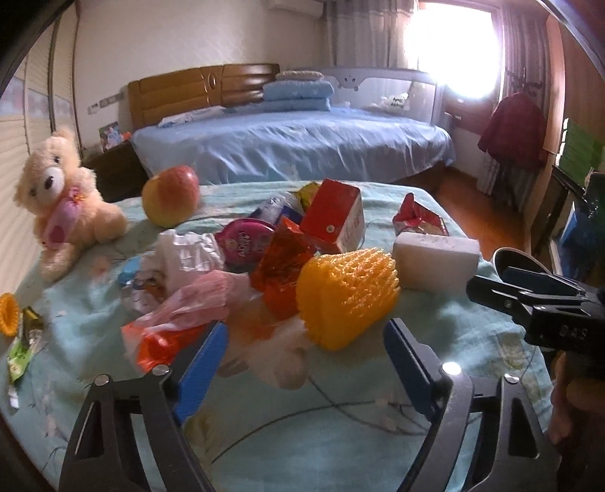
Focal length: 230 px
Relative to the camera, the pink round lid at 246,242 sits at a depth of 0.209 m.
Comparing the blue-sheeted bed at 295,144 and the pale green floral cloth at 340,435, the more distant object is the blue-sheeted bed.
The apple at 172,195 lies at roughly 0.235 m from the camera.
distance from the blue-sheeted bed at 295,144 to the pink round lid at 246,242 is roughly 0.343 m
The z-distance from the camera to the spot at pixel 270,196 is 0.328 m.
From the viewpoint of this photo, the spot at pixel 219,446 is 0.098 m away.
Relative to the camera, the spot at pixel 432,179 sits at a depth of 1.192 m.
